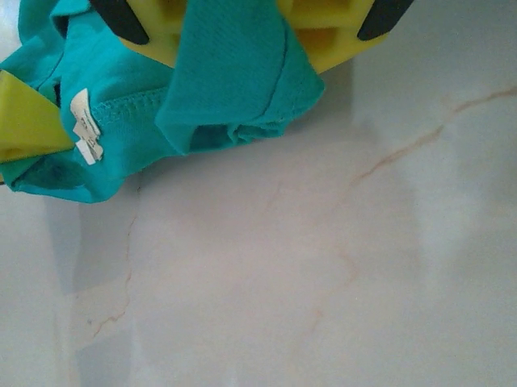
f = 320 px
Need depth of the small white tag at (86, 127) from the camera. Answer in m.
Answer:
about 0.124 metres
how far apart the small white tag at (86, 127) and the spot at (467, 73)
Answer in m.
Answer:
about 0.128 metres
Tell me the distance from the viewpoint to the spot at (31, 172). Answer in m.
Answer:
about 0.157 metres
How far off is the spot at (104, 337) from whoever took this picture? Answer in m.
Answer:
about 0.217 metres
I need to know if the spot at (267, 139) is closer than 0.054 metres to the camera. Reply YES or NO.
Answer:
NO
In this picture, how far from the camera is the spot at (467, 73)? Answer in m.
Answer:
about 0.075 metres
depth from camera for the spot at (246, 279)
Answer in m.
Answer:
about 0.127 metres
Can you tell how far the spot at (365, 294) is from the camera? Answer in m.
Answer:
about 0.096 metres
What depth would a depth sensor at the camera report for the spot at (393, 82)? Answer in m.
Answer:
about 0.086 metres
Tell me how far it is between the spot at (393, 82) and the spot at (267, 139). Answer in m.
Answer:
about 0.045 metres
